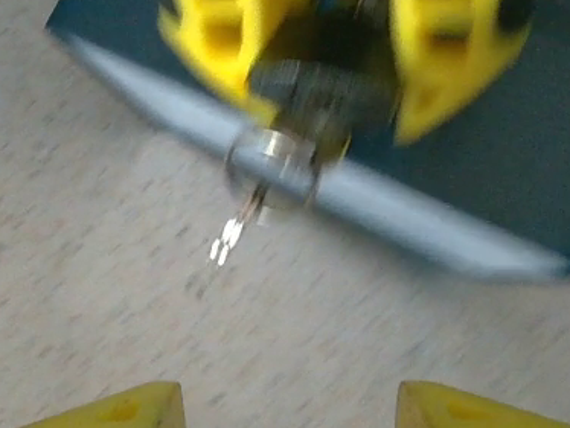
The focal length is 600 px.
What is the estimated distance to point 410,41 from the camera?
113 mm

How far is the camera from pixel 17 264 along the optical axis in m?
0.231

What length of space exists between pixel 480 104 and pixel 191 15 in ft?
0.257

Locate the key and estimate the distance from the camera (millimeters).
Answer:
(273, 166), 123 millimeters

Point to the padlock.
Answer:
[319,79]

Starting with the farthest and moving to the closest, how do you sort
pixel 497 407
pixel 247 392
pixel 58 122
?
1. pixel 58 122
2. pixel 247 392
3. pixel 497 407

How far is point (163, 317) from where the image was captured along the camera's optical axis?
23.8 centimetres

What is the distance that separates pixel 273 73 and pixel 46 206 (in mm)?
163

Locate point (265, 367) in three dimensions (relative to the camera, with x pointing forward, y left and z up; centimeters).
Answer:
(24.1, 0.8, -6.1)

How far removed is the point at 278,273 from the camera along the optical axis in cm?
26.6

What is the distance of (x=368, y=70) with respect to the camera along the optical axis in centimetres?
11.6

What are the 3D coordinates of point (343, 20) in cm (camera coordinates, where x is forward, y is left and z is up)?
(12.5, -1.2, 4.1)

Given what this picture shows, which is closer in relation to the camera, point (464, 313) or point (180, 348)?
point (180, 348)

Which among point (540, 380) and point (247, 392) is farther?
point (540, 380)

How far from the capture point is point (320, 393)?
24.2cm

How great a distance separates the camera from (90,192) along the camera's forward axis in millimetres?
257

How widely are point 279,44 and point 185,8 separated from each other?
23mm

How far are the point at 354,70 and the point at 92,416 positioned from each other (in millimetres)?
76

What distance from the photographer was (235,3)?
0.412 feet
